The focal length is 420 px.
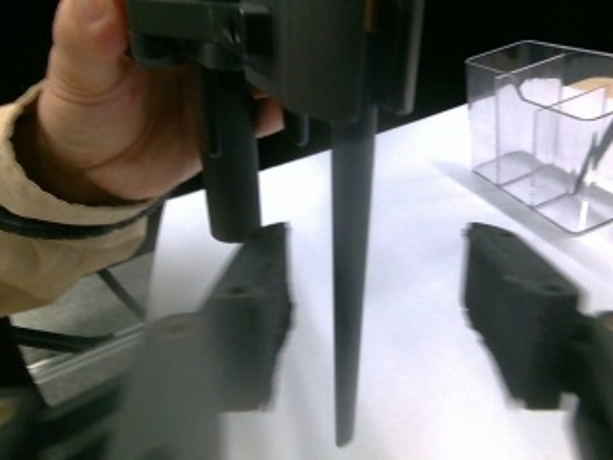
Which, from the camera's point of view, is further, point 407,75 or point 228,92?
point 228,92

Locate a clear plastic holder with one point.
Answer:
[550, 123]

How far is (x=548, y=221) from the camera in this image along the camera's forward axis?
290 mm

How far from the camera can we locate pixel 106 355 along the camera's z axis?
1389mm

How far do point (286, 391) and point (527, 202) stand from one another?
0.737ft

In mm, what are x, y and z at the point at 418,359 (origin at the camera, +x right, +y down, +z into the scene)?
(64, 73, 231)

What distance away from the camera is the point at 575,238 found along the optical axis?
0.270 m

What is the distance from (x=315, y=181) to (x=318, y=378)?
0.246m

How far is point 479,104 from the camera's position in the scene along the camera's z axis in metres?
0.320

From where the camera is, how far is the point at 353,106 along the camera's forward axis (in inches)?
2.63

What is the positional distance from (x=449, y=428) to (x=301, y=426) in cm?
7.6

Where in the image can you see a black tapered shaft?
(349, 288)

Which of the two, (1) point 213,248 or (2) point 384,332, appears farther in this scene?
(1) point 213,248

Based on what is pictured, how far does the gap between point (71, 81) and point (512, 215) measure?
11.39 inches

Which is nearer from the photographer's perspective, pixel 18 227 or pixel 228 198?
pixel 228 198

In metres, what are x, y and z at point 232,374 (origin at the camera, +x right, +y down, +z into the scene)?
(-0.013, 0.026, 0.075)

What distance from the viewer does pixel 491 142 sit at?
1.059ft

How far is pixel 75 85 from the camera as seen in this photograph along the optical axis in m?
0.155

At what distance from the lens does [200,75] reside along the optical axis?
14.7 cm
